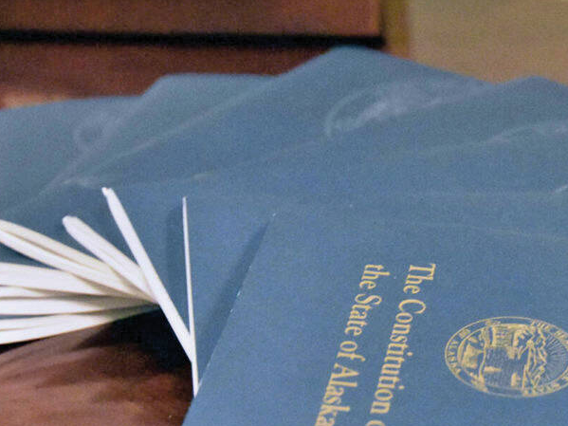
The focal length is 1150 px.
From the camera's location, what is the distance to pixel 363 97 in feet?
2.39

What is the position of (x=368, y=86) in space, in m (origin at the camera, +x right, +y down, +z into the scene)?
(0.05, -0.08, 0.74)

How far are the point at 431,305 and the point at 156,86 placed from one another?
0.37 metres

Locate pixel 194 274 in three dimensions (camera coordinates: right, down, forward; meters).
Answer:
(-0.04, 0.02, 0.47)

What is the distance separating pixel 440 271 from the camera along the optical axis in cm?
45

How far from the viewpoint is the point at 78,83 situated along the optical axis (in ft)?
3.05

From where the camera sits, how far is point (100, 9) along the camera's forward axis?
1.03 meters

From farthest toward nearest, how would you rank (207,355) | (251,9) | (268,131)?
(251,9) → (268,131) → (207,355)

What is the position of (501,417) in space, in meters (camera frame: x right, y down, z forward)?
(0.07, 0.07, 0.38)

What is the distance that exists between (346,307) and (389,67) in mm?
369

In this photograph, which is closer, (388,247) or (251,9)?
(388,247)

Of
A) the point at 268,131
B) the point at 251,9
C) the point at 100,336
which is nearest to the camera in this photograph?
the point at 100,336

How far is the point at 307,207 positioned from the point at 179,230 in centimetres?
6

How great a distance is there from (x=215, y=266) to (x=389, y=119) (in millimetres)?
214

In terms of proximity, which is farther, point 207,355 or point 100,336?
point 100,336

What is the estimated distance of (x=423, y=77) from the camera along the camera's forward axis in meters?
0.76

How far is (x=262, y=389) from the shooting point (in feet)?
1.34

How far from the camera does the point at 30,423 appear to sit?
0.48 metres

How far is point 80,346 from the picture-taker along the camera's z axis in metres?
0.54

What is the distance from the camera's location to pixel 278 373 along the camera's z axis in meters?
0.41

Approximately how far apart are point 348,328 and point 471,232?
0.25 ft

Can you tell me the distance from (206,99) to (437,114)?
0.16 m
